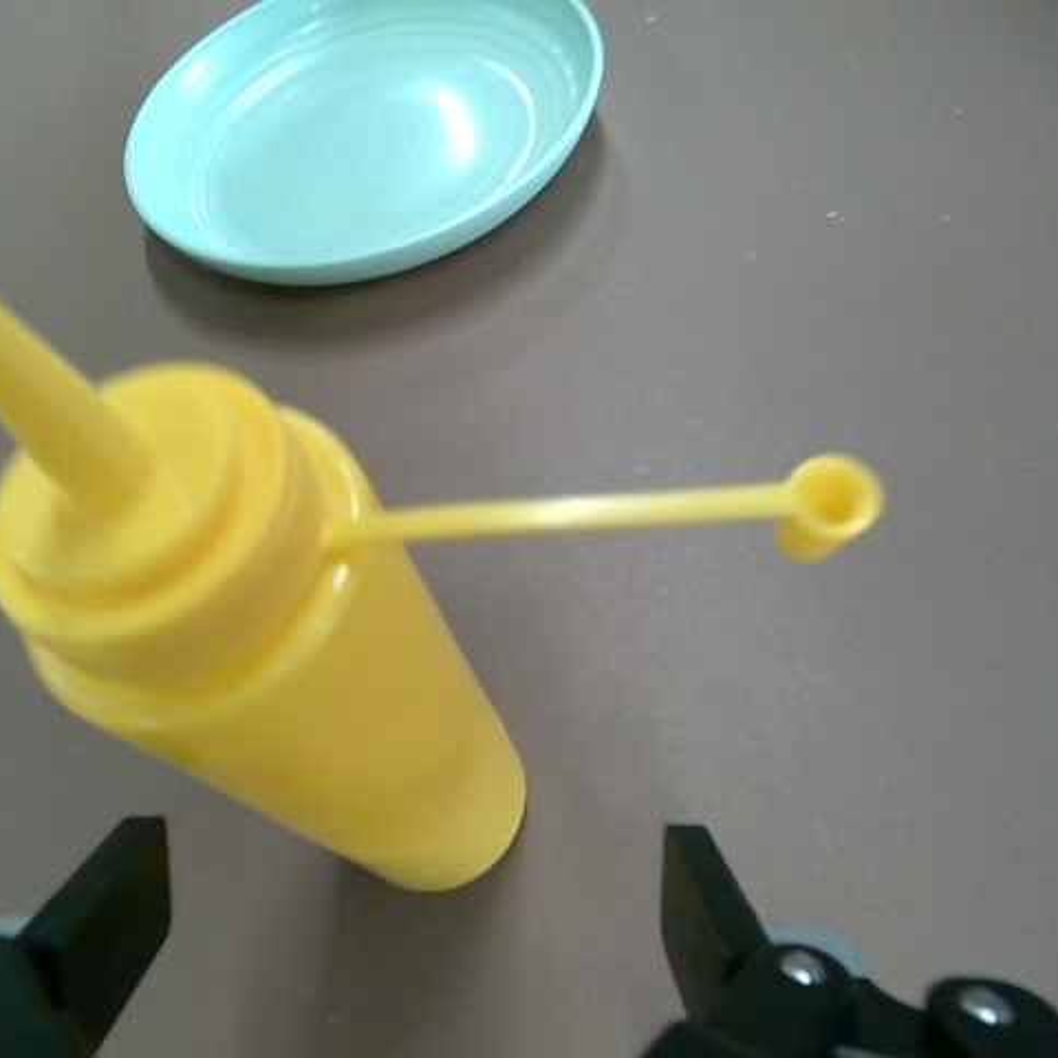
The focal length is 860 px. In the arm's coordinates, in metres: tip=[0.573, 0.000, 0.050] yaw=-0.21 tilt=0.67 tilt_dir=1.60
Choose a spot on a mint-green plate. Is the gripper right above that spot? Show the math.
Mint-green plate: pixel (333, 142)
Where the gripper would land: (423, 842)
Error right in the picture ~ -0.056 m
Error up in the picture ~ 0.297 m
Picture right, in the arm's axes = (cos(yaw), sin(yaw)) = (cos(-0.21), sin(-0.21)) = (0.978, -0.208)
Picture up, in the arm's axes = (-sin(yaw), cos(yaw)) = (0.208, 0.978)
Move = error right * picture right + error up * picture up = -0.056 * (0.978, -0.208) + 0.297 * (0.208, 0.978) = (0.007, 0.302) m
Target = tip + move = (0.573, 0.000) + (0.007, 0.302) = (0.580, 0.302) m
Distance to move = sqrt(0.007**2 + 0.302**2) = 0.302 m
Lined up (within 0.02 m)? 0.302 >= 0.02, so no
